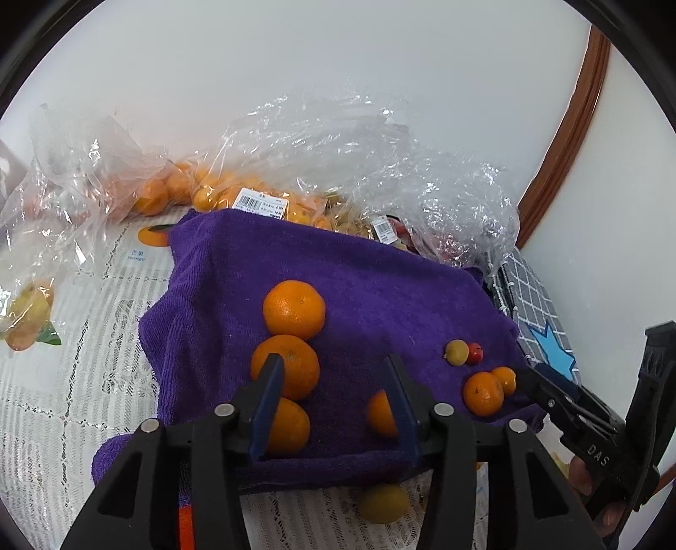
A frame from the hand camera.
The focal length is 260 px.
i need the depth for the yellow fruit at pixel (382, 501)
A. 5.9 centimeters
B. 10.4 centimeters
B
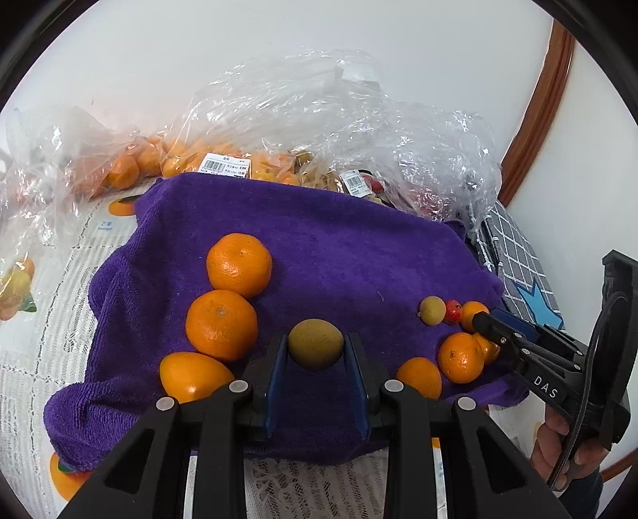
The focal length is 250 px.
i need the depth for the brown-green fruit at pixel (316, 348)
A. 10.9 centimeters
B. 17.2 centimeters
A
